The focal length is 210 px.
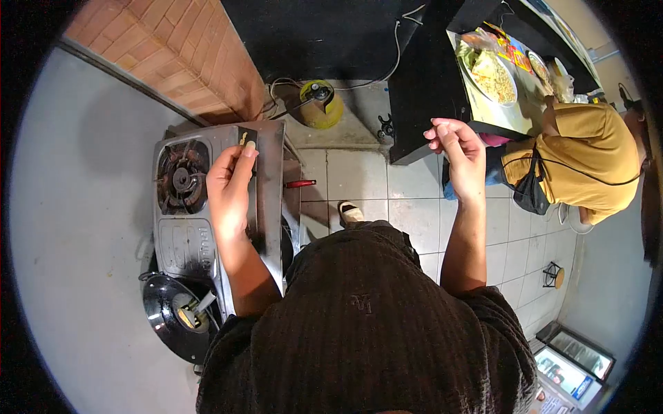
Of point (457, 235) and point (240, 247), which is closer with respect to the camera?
point (240, 247)

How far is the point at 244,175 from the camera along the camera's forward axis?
24.1 centimetres

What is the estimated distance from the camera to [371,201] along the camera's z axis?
144.4cm

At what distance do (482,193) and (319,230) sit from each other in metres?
1.235

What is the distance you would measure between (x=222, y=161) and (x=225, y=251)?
0.408 ft

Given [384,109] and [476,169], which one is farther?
[384,109]

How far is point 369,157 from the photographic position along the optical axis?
140.6cm

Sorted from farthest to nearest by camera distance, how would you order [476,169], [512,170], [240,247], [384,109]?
[384,109], [512,170], [240,247], [476,169]

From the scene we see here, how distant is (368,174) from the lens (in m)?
1.412

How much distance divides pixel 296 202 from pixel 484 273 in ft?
3.667

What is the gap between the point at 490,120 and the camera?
502 millimetres

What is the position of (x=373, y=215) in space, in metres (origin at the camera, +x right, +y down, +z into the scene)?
(0.266, 0.014, 1.439)

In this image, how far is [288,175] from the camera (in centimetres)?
128.0

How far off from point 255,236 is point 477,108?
812 mm

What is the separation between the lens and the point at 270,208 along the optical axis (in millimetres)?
663

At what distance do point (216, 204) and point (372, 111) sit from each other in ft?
4.371

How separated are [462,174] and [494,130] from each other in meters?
0.570

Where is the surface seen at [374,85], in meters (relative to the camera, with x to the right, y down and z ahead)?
(0.277, -0.891, 1.271)

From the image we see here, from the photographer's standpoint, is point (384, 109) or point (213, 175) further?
point (384, 109)

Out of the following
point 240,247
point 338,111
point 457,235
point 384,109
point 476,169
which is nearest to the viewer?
point 476,169

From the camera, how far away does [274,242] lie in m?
0.648

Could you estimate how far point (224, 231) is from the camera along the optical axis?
0.826ft

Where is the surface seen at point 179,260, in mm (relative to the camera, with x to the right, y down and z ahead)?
(-483, 148, 522)
